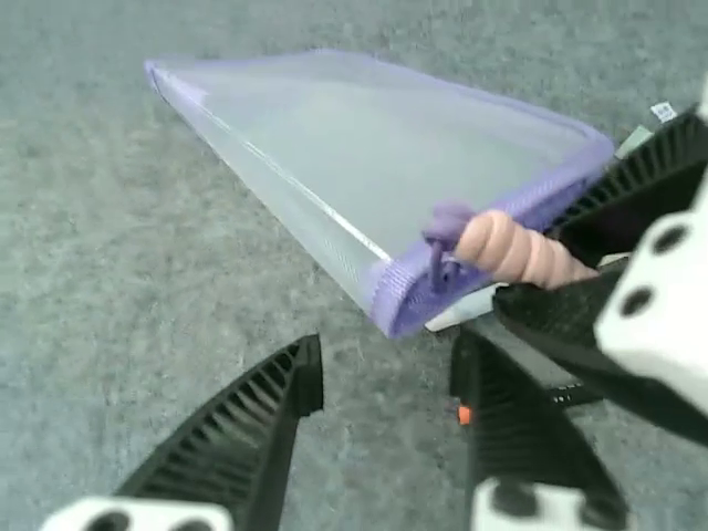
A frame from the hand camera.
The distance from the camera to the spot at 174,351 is 22 centimetres.
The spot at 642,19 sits 28 centimetres from the camera.
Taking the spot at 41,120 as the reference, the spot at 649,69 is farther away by 4 centimetres.
